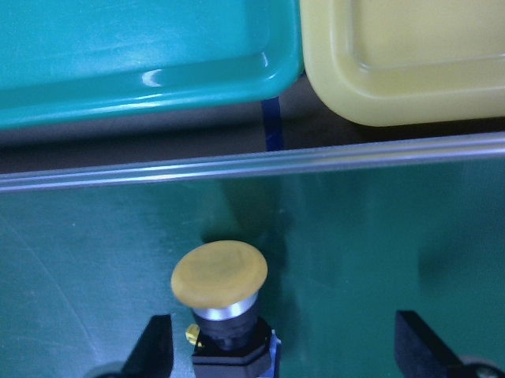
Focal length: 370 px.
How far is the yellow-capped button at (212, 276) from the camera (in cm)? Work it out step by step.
Physical size ~ 3.9 cm
Edges: (172, 290), (264, 259)
Apparent size = sqrt((264 - 172)**2 + (290 - 259)**2) = 97 px
Depth = focal length * physical size / apparent size = 370 * 3.9 / 97 = 14.9 cm
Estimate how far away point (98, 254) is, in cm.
17.4
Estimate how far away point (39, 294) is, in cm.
18.9
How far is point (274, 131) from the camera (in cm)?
21.0
